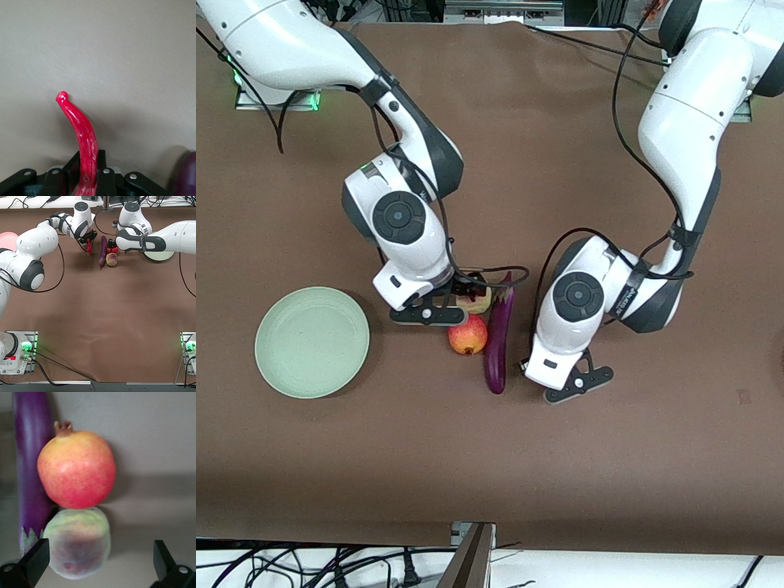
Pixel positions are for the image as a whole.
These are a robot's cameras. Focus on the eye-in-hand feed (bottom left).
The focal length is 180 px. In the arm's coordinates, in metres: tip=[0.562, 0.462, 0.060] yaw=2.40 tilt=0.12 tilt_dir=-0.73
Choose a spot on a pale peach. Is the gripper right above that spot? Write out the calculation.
Pale peach: at (77, 548)
Spot straight below the gripper: (107, 531)
Offset right in the picture ≈ -0.025 m
Offset up in the picture ≈ -0.008 m
Picture right, in the arm's axes = (cos(yaw), sin(yaw)) = (cos(2.40), sin(2.40)) = (-0.737, 0.675)
Picture up, in the arm's axes = (-sin(yaw), cos(yaw)) = (-0.675, -0.737)
Move = offset right · picture right + offset up · picture up = -0.025 · (-0.737, 0.675) + (-0.008) · (-0.675, -0.737) = (0.024, -0.011) m
Target = tip + move = (0.562, 0.462) + (0.024, -0.011) = (0.586, 0.451) m
Length of the move = √(0.024² + (-0.011)²) = 0.026 m
Lined up (within 0.02 m)? 0.026 ≥ 0.02, so no
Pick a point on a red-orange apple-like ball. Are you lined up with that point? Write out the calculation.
Red-orange apple-like ball: at (77, 469)
Spot straight below the gripper: (107, 531)
Offset right in the picture ≈ -0.018 m
Offset up in the picture ≈ 0.069 m
Picture right, in the arm's axes = (cos(yaw), sin(yaw)) = (cos(2.40), sin(2.40)) = (-0.737, 0.675)
Picture up, in the arm's axes = (-sin(yaw), cos(yaw)) = (-0.675, -0.737)
Move = offset right · picture right + offset up · picture up = -0.018 · (-0.737, 0.675) + 0.069 · (-0.675, -0.737) = (-0.033, -0.063) m
Target = tip + move = (0.562, 0.462) + (-0.033, -0.063) = (0.529, 0.399) m
Length of the move = √((-0.033)² + (-0.063)²) = 0.071 m
Lined up (within 0.02 m)? 0.071 ≥ 0.02, so no
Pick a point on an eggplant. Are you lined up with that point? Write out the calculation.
Eggplant: at (31, 460)
Spot straight below the gripper: (107, 531)
Offset right in the picture ≈ -0.082 m
Offset up in the picture ≈ 0.077 m
Picture right, in the arm's axes = (cos(yaw), sin(yaw)) = (cos(2.40), sin(2.40)) = (-0.737, 0.675)
Picture up, in the arm's axes = (-sin(yaw), cos(yaw)) = (-0.675, -0.737)
Move = offset right · picture right + offset up · picture up = -0.082 · (-0.737, 0.675) + 0.077 · (-0.675, -0.737) = (0.008, -0.112) m
Target = tip + move = (0.562, 0.462) + (0.008, -0.112) = (0.570, 0.350) m
Length of the move = √(0.008² + (-0.112)²) = 0.112 m
Lined up (within 0.02 m)? 0.112 ≥ 0.02, so no
